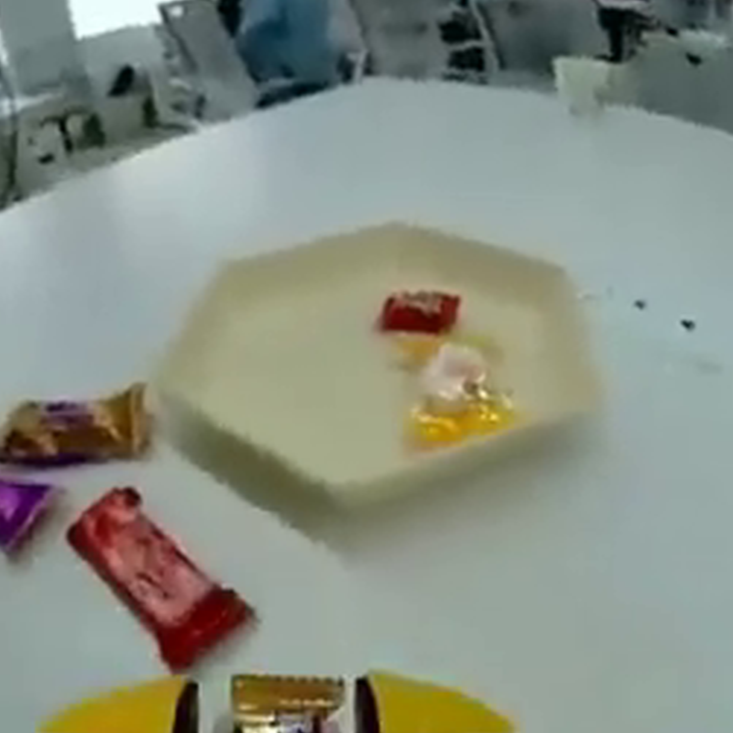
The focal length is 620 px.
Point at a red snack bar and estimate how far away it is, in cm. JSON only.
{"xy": [421, 311], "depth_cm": 25.1}
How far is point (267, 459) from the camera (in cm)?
19.8
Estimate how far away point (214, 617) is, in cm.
15.0
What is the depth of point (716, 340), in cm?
24.8
